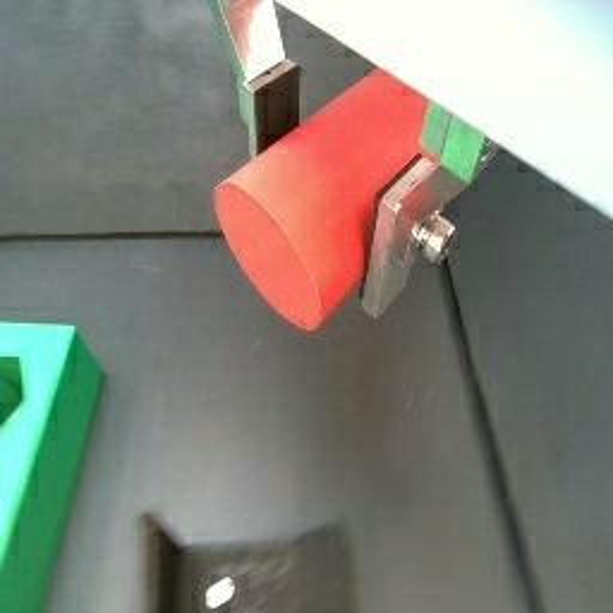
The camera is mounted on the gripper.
Measured from the camera, the point at (37, 496) is 22.3 centimeters away.
Going straight from the point at (37, 496) to the point at (369, 422) covers 22.0 centimeters.
Of the point at (611, 413) and the point at (80, 132), the more remote from the camera is the point at (80, 132).
The z-distance from the camera to the point at (554, 238) is 28.4 centimeters.
